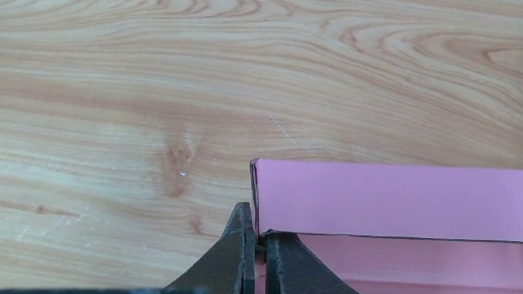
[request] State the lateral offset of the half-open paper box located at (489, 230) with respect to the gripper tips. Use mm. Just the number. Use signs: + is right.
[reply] 58
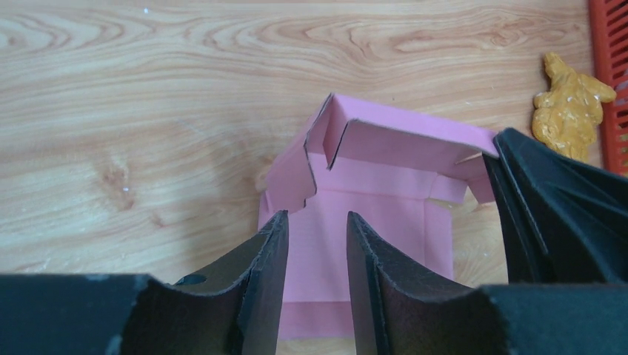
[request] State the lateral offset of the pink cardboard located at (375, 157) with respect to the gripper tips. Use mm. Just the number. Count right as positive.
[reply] 41
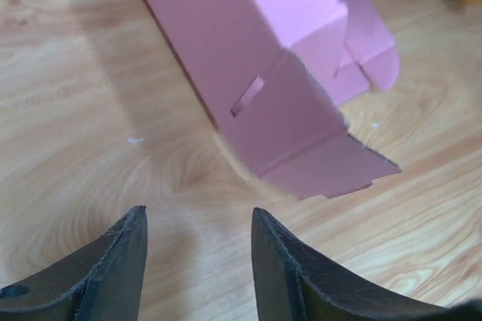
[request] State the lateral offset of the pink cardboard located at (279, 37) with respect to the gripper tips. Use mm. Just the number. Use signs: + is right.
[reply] 25
